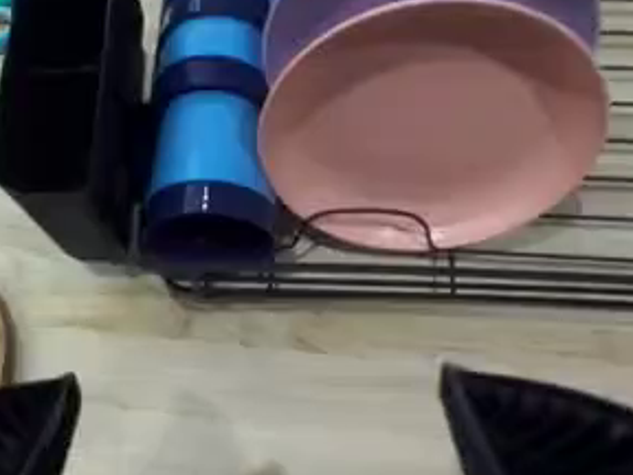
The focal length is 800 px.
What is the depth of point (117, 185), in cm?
43.7
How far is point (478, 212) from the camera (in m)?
0.48
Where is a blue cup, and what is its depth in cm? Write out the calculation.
Location: (207, 207)
Edge pixels: (209, 91), (209, 262)
Size in the image = 262 - 91 = 171 px
True size: about 9.7 cm
Distance from the camera = focal length * true size / size in the image = 800 * 9.7 / 171 = 45.4 cm
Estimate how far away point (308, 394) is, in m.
0.49
